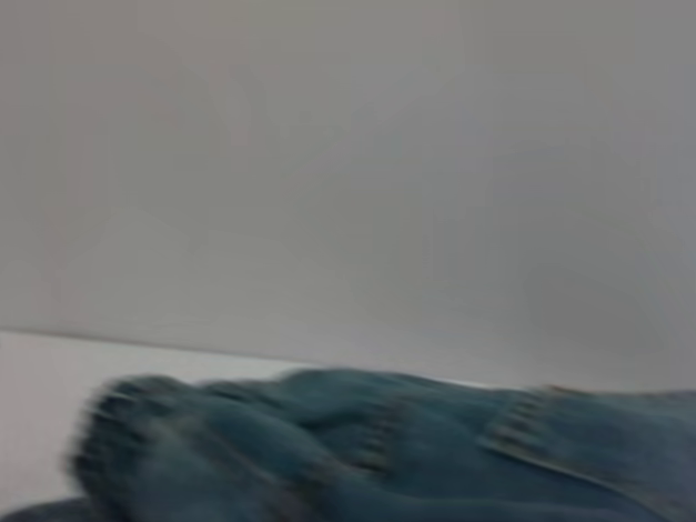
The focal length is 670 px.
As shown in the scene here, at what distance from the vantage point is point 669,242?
1.042 feet

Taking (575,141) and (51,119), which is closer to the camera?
(575,141)

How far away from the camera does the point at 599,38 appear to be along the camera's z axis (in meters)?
0.304

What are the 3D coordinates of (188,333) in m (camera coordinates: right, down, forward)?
(-0.132, 0.060, 0.557)

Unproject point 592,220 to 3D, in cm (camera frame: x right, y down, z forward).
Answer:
(12.1, -2.0, 33.4)

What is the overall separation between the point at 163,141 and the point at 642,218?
343mm

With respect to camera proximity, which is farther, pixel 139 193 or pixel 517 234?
pixel 139 193

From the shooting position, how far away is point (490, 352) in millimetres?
398

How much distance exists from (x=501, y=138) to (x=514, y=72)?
0.033m

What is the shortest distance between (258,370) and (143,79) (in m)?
0.230

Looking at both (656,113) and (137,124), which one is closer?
(656,113)

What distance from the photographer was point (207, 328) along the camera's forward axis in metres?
0.542

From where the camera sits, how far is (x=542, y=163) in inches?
13.31

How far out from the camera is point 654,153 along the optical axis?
307mm

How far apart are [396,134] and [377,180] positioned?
3.3cm

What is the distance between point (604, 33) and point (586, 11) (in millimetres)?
13

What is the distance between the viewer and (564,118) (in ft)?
1.065

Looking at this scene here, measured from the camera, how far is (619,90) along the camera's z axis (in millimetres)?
307

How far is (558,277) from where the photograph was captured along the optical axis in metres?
0.355

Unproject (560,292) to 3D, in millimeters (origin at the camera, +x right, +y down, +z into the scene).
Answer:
(113, 17, 358)

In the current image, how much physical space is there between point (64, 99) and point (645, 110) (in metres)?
0.440
